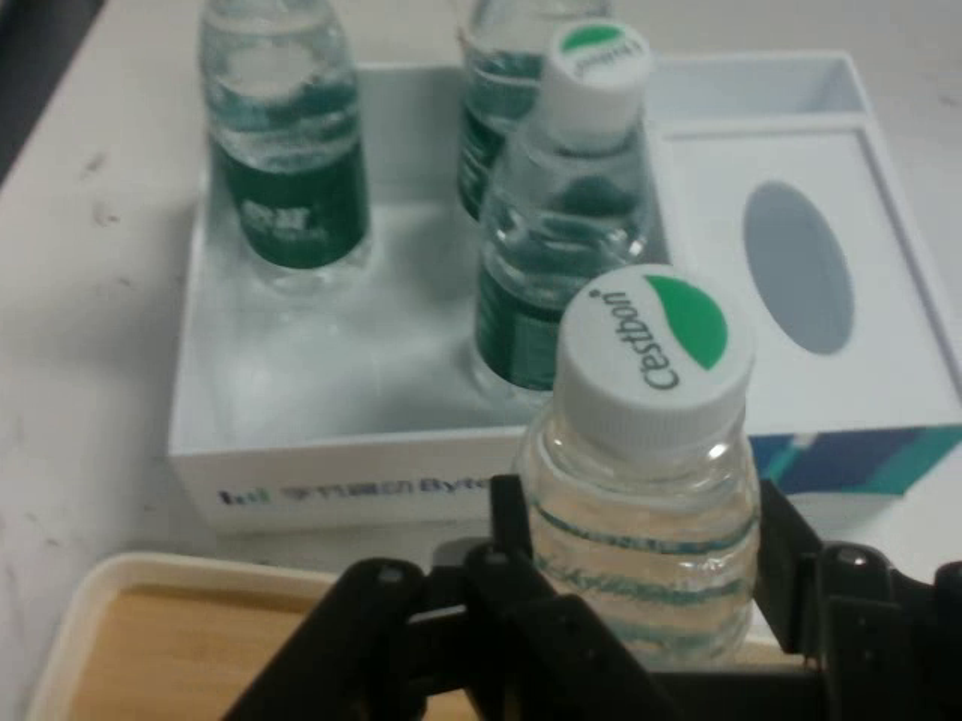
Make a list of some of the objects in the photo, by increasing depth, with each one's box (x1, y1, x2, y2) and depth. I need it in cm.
wooden tray: [29, 554, 476, 721], 35.9 cm
white storage box: [170, 54, 962, 532], 40.3 cm

